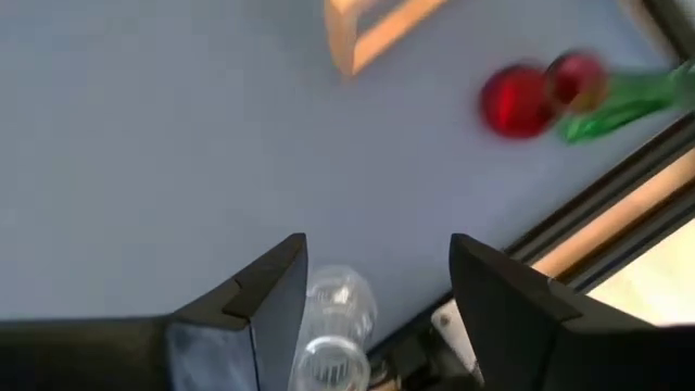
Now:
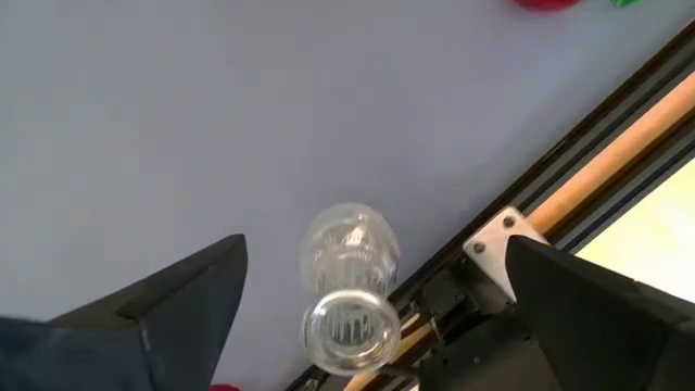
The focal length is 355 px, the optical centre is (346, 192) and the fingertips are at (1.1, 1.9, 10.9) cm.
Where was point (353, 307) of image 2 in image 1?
[333, 354]
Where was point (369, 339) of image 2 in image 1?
[343, 381]
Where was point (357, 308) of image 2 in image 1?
[336, 355]
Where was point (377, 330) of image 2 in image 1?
[350, 375]
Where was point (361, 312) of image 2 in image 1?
[339, 359]
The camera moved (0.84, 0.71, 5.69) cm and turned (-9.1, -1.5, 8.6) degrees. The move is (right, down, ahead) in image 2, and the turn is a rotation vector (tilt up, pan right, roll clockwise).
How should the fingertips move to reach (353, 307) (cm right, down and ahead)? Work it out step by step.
Same point in image 1: (333, 354)
Lens distortion: small
With the camera's turn undone = (333, 354) rotated by (9.1, 1.5, -8.6) degrees = (362, 290)
Disparity in y = 290 - 307 = -17 px
Pixels from centre = 290 - 192 = 98 px
Depth = (focal length * move down - pixels from centre * move ahead) / disparity = (355 * 0.71 - 98 * 5.69) / (-17) = (252.05 - 557.62) / (-17) = -305.57 / (-17) = 18.0 cm
Right of the camera = (x - centre x) * depth / focal length = (353 - 346) * 18.0 / 355 = 0.4 cm
Down from the camera = (y - centre y) * depth / focal length = (307 - 192) * 18.0 / 355 = 5.8 cm
Offset = (right, down, depth) - fingertips = (0.4, 5.8, 18.0) - (1.1, 1.9, 10.9) = (-0.7, 3.9, 7.1) cm
Would closing now pinch that exact spot? no
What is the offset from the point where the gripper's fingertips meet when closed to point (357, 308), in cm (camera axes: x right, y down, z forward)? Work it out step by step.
Same point in image 1: (336, 355)
Lens distortion: small
With the camera's turn undone = (336, 355) rotated by (9.1, 1.5, -8.6) degrees = (365, 290)
Disparity in y = 290 - 308 = -18 px
Pixels from centre = 290 - 192 = 98 px
Depth = (focal length * move down - pixels from centre * move ahead) / disparity = (355 * 0.71 - 98 * 5.69) / (-18) = (252.05 - 557.62) / (-18) = -305.57 / (-18) = 17.0 cm
Right of the camera = (x - centre x) * depth / focal length = (357 - 346) * 17.0 / 355 = 0.5 cm
Down from the camera = (y - centre y) * depth / focal length = (308 - 192) * 17.0 / 355 = 5.6 cm
Offset = (right, down, depth) - fingertips = (0.5, 5.6, 17.0) - (1.1, 1.9, 10.9) = (-0.6, 3.7, 6.1) cm
Would closing now pinch that exact spot? no
